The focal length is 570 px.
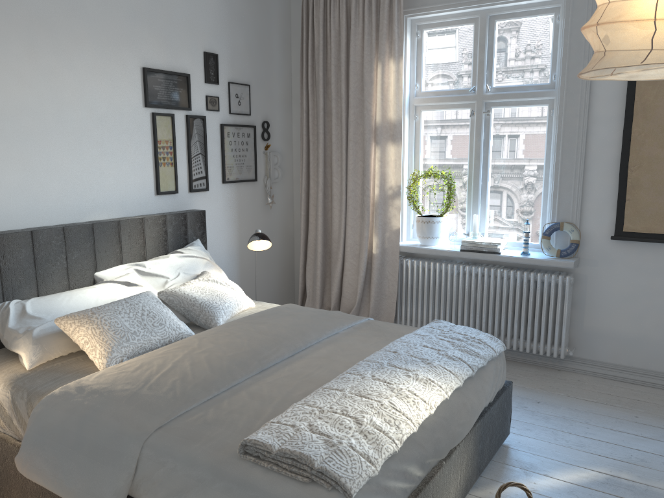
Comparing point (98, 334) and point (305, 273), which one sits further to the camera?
point (305, 273)

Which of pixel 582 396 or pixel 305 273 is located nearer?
pixel 582 396

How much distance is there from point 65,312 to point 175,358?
737mm

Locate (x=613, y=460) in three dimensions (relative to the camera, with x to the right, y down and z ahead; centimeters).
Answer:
(131, 94, 269)

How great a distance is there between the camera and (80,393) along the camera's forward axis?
2.11m

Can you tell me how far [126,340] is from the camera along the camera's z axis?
246 centimetres

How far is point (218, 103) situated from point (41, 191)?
1.43m

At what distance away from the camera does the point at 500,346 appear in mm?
2622

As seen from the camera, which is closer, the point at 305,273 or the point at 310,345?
the point at 310,345

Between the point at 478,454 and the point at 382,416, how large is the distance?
0.82 metres

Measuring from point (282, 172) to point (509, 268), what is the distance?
1926 millimetres

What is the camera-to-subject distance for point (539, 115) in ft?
12.4

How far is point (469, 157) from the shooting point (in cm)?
406

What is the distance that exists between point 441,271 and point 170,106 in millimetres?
2136

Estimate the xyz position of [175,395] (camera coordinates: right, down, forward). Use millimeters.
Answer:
(-555, 480, 2036)

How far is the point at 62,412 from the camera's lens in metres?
2.03

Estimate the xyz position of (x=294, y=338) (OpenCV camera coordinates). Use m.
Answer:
(-0.17, 0.35, 2.60)

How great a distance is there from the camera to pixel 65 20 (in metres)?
3.00

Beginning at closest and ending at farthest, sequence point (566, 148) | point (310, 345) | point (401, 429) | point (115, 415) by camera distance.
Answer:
point (401, 429)
point (115, 415)
point (310, 345)
point (566, 148)

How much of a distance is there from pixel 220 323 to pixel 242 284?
150cm

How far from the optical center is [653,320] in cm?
350

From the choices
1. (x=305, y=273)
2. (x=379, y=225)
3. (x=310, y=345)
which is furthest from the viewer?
(x=305, y=273)

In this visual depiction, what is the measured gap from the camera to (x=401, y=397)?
6.47 ft
